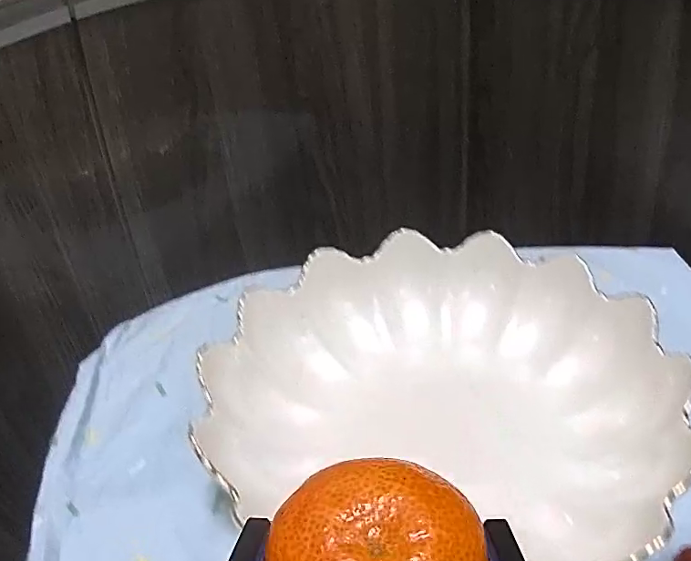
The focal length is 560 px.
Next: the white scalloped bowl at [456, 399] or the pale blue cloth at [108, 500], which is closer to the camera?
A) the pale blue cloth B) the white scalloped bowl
A

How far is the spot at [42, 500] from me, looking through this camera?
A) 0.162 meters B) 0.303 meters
B

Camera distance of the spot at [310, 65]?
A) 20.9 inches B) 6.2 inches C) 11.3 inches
A

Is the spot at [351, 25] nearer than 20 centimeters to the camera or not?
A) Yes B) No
B

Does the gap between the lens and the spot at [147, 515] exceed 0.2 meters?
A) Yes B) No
A

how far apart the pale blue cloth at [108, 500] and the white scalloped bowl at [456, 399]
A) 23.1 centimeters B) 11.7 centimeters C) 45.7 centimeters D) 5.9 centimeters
A

